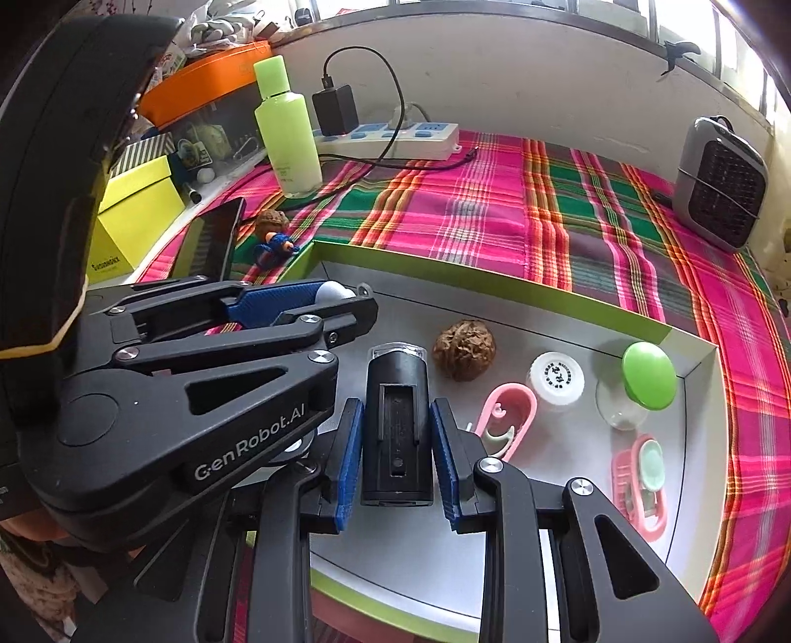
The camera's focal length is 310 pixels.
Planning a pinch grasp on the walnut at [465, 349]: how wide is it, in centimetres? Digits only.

3

